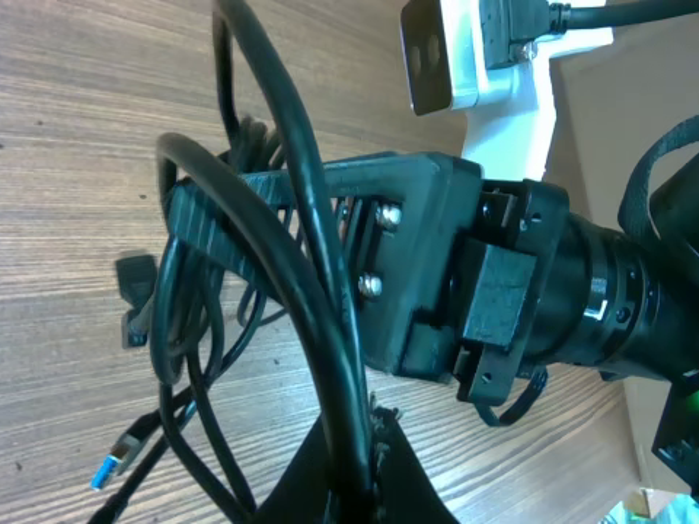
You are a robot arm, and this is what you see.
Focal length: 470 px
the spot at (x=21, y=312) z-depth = 30.5 cm
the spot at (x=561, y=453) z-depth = 66.5 cm
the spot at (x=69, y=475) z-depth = 30.6 cm
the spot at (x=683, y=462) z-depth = 16.2 cm
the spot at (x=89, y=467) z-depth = 31.3 cm
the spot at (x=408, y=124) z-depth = 58.1 cm
